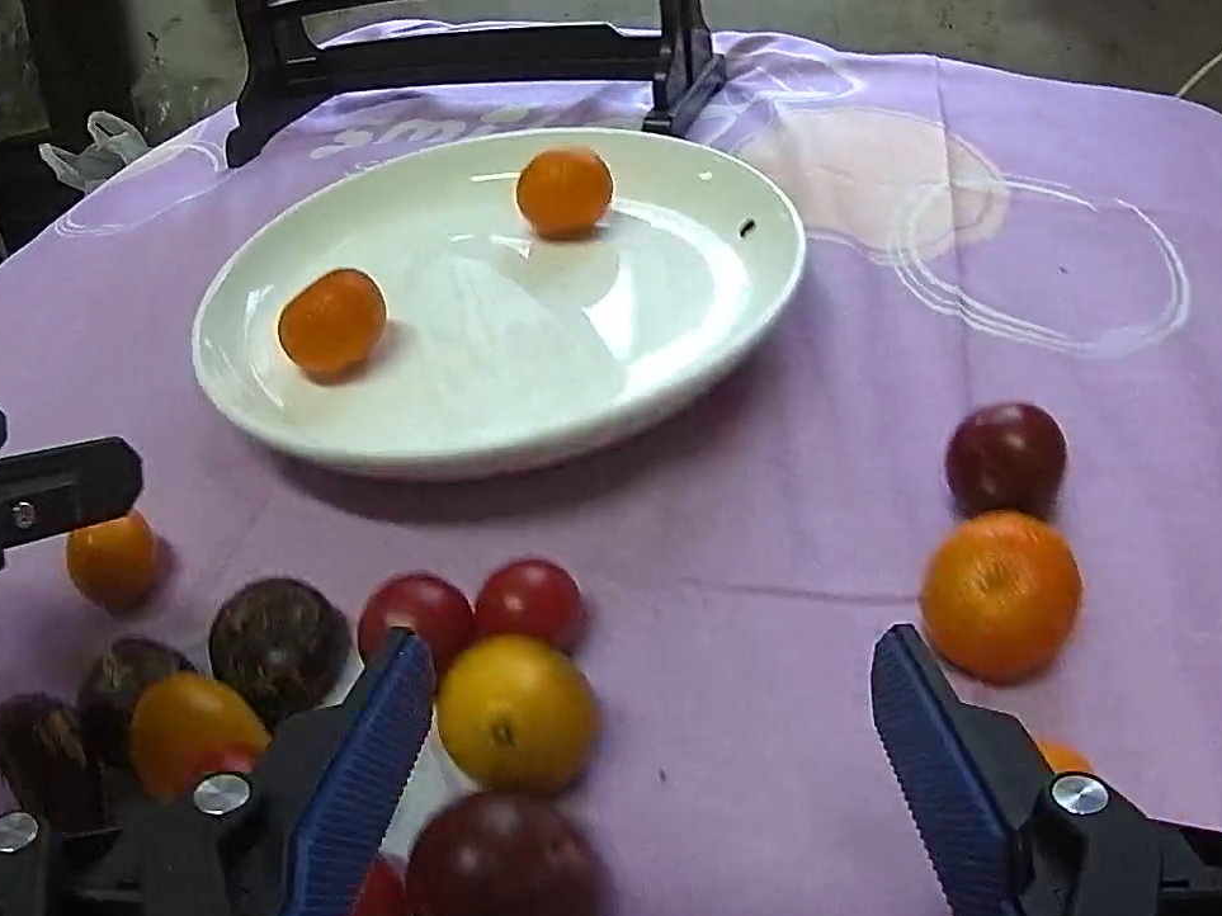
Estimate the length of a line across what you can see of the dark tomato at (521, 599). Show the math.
Physical span ≈ 2.7 cm
Opposite edges: (480, 592), (582, 610)
Span in the image = √((582 − 480)² + (610 − 592)²) = 104 px
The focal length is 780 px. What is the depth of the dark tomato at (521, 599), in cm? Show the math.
Distance from the camera = focal length × physical span ÷ span in the image = 780 × 2.7 ÷ 104 = 20.2 cm
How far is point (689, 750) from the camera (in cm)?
18.3
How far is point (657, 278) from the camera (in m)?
0.329
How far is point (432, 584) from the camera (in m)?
0.196
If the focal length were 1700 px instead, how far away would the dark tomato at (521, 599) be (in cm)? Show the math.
Distance from the camera = focal length × physical span ÷ span in the image = 1700 × 2.7 ÷ 104 = 44.1 cm
